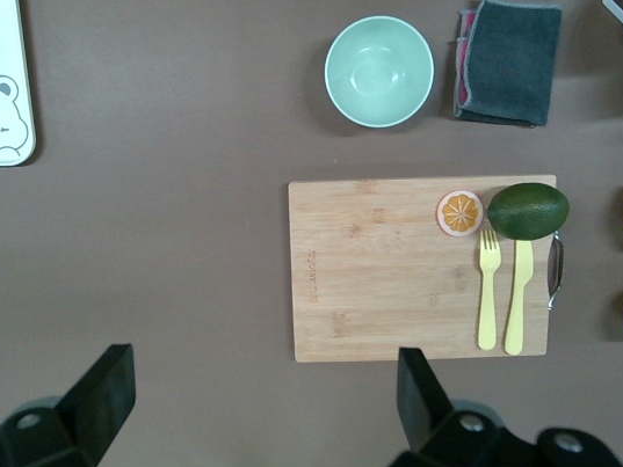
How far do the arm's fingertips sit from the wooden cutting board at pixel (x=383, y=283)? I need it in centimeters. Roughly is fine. About 43 cm
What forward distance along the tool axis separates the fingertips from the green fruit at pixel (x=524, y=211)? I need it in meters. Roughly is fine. About 0.33 m
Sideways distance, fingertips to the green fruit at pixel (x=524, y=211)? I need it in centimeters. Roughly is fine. 26 cm right
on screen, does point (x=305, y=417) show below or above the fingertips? Below
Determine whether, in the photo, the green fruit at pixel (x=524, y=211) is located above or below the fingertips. Above
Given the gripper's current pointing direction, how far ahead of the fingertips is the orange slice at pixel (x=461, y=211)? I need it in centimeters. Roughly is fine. About 39 cm
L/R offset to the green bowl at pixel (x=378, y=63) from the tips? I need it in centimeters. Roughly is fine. 11 cm right
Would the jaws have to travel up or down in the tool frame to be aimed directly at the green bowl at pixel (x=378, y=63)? Up
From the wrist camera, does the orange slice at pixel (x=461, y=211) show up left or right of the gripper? Right
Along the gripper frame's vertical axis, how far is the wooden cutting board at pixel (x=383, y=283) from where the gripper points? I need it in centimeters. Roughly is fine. 10 cm down
